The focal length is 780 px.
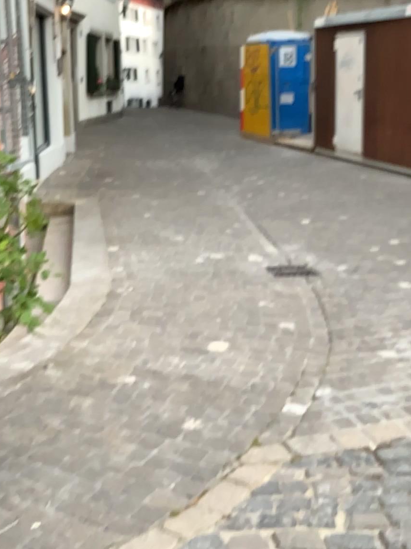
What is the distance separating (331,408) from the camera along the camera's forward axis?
3.71 metres

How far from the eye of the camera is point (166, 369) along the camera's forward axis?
4.14 m

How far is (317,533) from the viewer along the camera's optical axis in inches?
106

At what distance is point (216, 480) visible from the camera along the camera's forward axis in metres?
3.07

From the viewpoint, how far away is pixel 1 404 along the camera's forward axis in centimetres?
371

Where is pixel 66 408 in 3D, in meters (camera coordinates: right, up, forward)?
(-0.64, -0.62, 3.66)

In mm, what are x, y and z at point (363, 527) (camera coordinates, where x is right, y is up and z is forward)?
(556, -880, 2740)

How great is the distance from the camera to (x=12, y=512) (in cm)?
279

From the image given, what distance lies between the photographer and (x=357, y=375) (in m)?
4.09

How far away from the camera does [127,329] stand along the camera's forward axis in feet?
15.5

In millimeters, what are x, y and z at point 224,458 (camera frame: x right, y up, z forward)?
(79, -755, 3234)

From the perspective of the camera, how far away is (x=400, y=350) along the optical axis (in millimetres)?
4437
